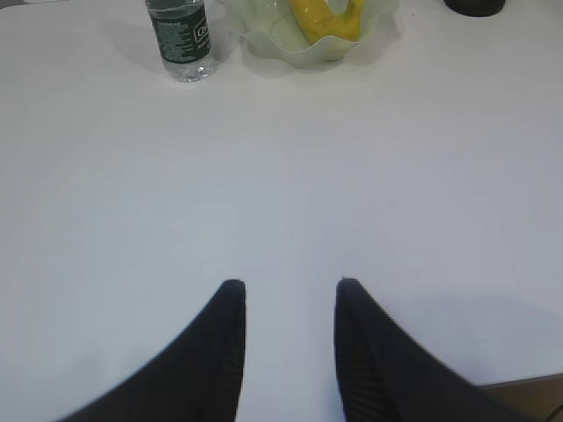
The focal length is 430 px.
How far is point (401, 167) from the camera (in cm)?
41.9
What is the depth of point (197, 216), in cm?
39.1
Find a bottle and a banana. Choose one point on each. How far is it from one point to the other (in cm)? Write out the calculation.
Bottle: at (179, 19), depth ≈ 44.2 cm
Banana: at (315, 18), depth ≈ 52.3 cm
Gap across the image ≈ 14.9 cm
Depth gap = 52.3 - 44.2 = 8.1 cm
Distance = √(gap across the image² + depth gap²) = √(14.9² + 8.1²) = 17.0 cm
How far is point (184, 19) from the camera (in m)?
0.445
